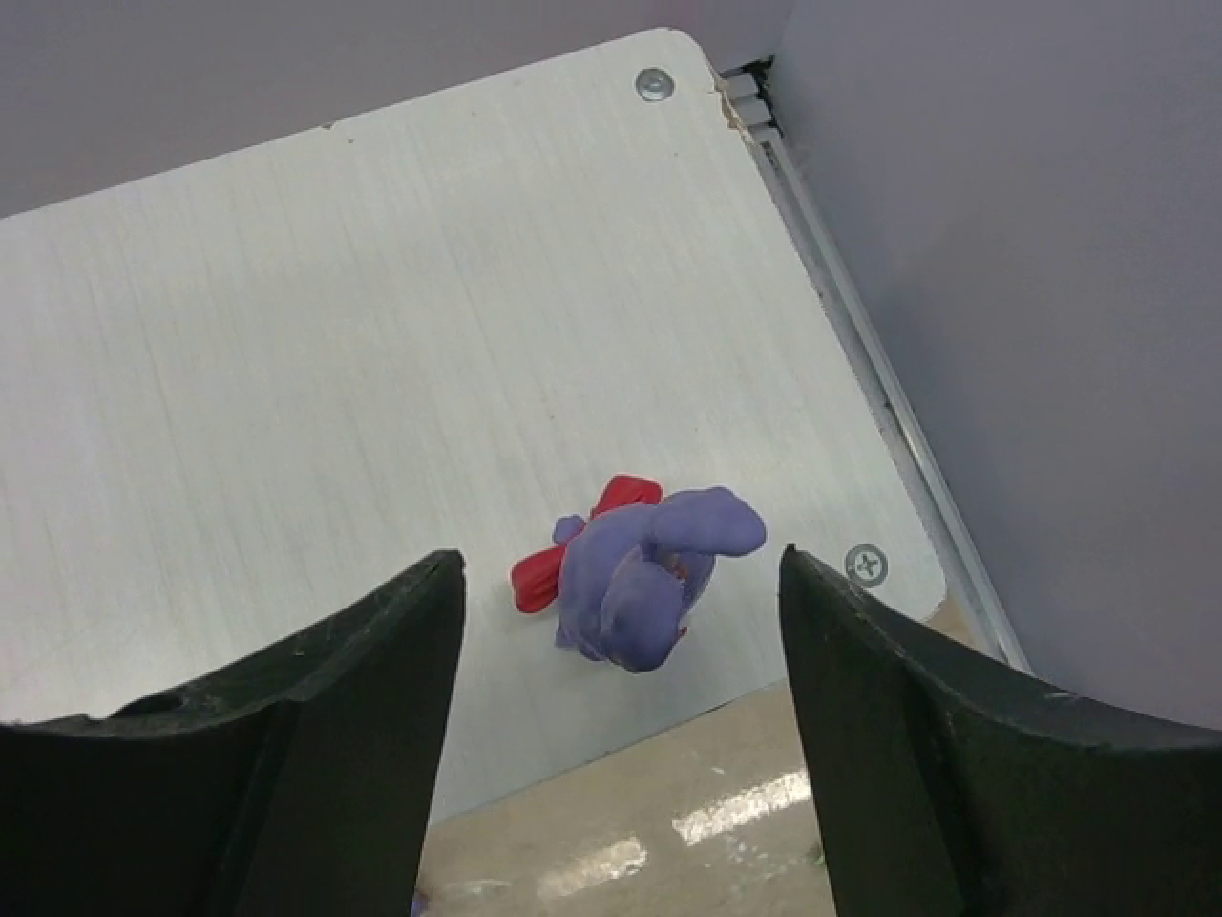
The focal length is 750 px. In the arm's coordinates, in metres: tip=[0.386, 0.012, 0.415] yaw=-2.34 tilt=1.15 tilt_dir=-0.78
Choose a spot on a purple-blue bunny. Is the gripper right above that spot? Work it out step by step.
Purple-blue bunny: pixel (625, 574)
Where the gripper would land: (619, 560)
Gap right in the picture ~ 0.001 m
Gap up in the picture ~ -0.004 m
Picture right, in the arm's axes = (cos(yaw), sin(yaw)) = (cos(-2.34), sin(-2.34)) = (-0.696, -0.718)
Picture up, in the arm's axes = (-sin(yaw), cos(yaw)) = (0.718, -0.696)
Move = gap right * picture right + gap up * picture up = 0.001 * (-0.696, -0.718) + (-0.004) * (0.718, -0.696) = (-0.004, 0.002) m
Target = tip + move = (0.386, 0.012) + (-0.004, 0.002) = (0.382, 0.014) m
Distance to move = sqrt((-0.004)**2 + 0.002**2) = 0.004 m
Lined up (within 0.02 m)? 0.004 < 0.02, so yes
